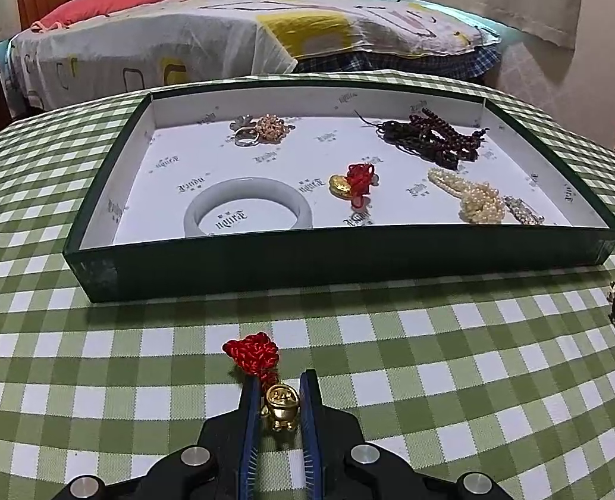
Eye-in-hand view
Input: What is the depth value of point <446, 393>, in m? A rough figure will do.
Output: 0.13 meters.
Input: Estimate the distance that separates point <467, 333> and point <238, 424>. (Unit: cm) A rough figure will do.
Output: Looks like 12 centimeters.
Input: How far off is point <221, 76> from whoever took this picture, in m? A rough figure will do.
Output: Estimated at 0.57 meters.
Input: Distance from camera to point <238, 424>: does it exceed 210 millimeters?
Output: no
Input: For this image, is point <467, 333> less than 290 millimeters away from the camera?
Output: yes
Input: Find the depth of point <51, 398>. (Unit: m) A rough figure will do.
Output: Roughly 0.12 meters.
